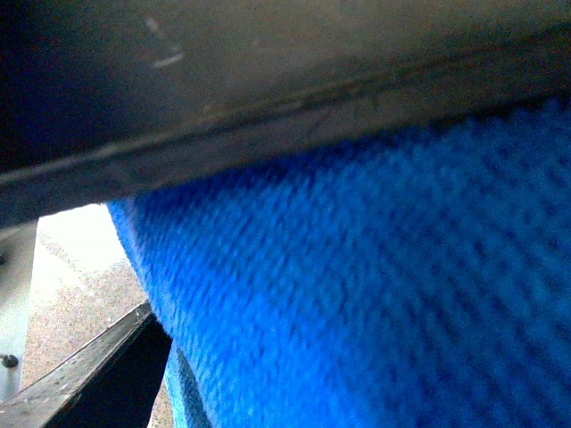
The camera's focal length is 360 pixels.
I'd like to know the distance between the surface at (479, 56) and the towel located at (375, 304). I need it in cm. Estimated: 4.1 centimeters.
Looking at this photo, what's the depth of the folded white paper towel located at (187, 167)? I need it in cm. No folded white paper towel in view, so I can't say.
